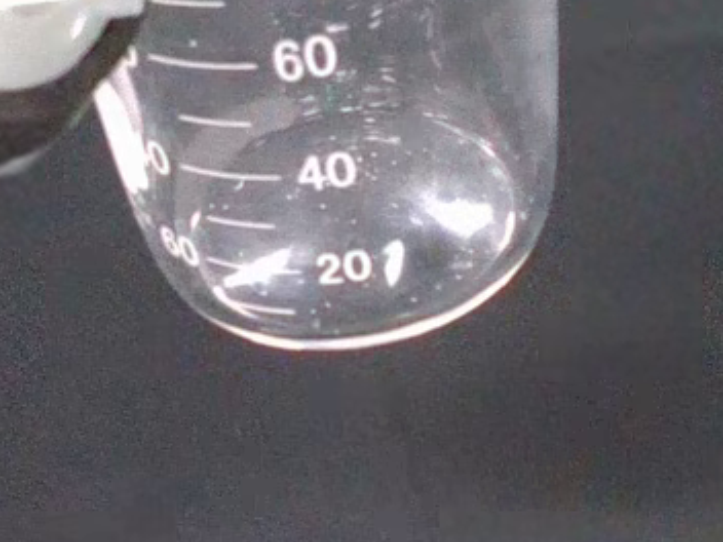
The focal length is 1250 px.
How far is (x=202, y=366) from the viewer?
32.0 cm

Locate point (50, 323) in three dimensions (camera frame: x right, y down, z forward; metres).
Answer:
(-0.083, 0.014, 0.332)

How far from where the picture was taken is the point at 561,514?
11.13 inches

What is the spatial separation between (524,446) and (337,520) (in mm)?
50

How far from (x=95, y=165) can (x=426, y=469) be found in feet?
0.52

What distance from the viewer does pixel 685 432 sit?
0.30 meters

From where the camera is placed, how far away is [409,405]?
30.9cm

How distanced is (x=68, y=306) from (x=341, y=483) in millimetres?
97

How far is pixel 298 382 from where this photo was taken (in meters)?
0.32

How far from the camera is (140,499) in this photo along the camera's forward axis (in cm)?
28.5

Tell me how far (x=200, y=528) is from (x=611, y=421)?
0.10 meters

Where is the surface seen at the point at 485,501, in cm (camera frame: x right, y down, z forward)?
(2.8, 5.3, 28.5)

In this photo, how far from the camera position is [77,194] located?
0.38 m

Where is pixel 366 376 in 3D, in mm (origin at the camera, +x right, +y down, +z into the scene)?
(1, 27, 318)

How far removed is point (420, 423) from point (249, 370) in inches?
1.84

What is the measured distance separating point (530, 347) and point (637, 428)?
0.120 ft

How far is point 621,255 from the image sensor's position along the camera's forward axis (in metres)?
0.36

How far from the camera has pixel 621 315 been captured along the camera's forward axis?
0.34m
